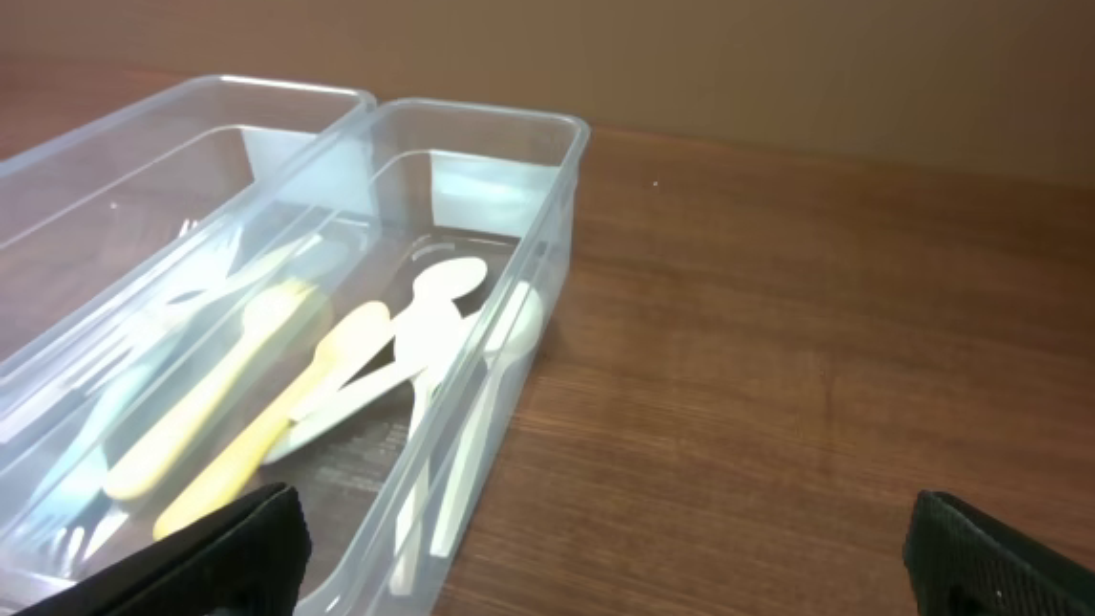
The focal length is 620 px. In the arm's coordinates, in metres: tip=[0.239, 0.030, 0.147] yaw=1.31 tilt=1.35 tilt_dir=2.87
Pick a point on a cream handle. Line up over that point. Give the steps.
Cream handle: at (150, 456)
Going straight down, the gripper lands: below the image
Error right in the image ≈ -0.200 m
Error up in the image ≈ 0.122 m
Image right, in the arm's axes = (cos(yaw), sin(yaw)) = (cos(1.31), sin(1.31)) = (0.258, 0.966)
Image up, in the arm's axes = (-sin(yaw), cos(yaw)) = (-0.966, 0.258)
Move = error right × image right + error up × image up = -0.200 × (0.258, 0.966) + 0.122 × (-0.966, 0.258) = (-0.169, -0.162) m
Goal = tip + move = (0.239, 0.030) + (-0.169, -0.162) = (0.070, -0.132) m
Distance to move = √((-0.169)² + (-0.162)²) = 0.234 m
Lined up before the move (within 0.02 m)? 0.234 ≥ 0.02, so no
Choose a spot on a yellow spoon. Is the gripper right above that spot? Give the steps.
Yellow spoon: at (358, 337)
Going straight down, the gripper lands: below the image
Error right in the image ≈ -0.127 m
Error up in the image ≈ 0.195 m
Image right, in the arm's axes = (cos(yaw), sin(yaw)) = (cos(1.31), sin(1.31)) = (0.258, 0.966)
Image up, in the arm's axes = (-sin(yaw), cos(yaw)) = (-0.966, 0.258)
Move = error right × image right + error up × image up = -0.127 × (0.258, 0.966) + 0.195 × (-0.966, 0.258) = (-0.221, -0.072) m
Goal = tip + move = (0.239, 0.030) + (-0.221, -0.072) = (0.018, -0.042) m
Distance to move = √((-0.221)² + (-0.072)²) = 0.232 m
Lined up (within 0.02 m)? 0.232 ≥ 0.02, so no
